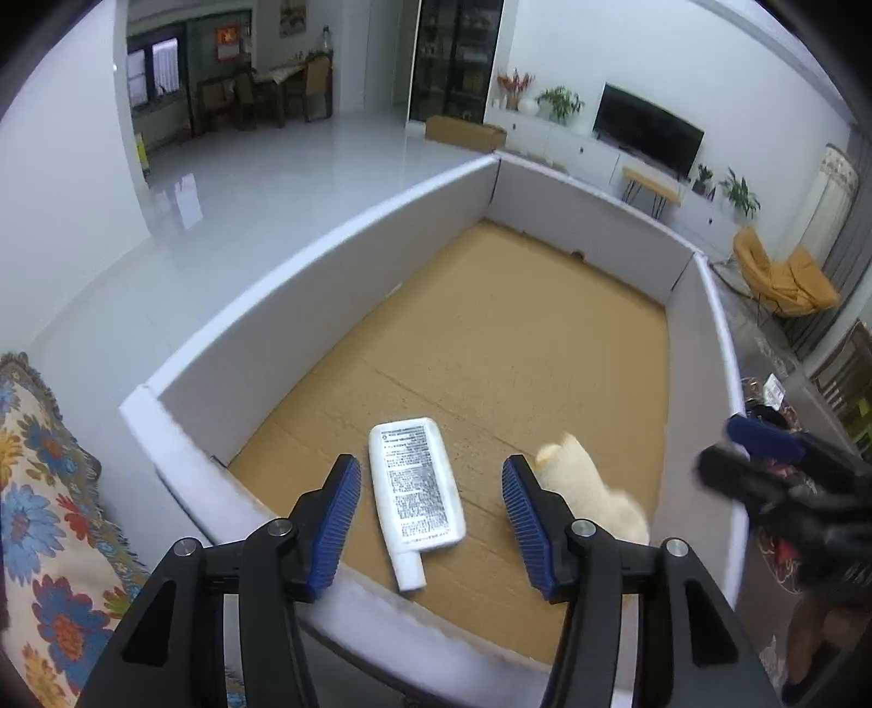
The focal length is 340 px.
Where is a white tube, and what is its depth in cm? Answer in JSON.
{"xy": [417, 493], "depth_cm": 19.4}
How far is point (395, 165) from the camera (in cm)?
199.5
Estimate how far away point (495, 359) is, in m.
0.285
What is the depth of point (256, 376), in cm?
20.6
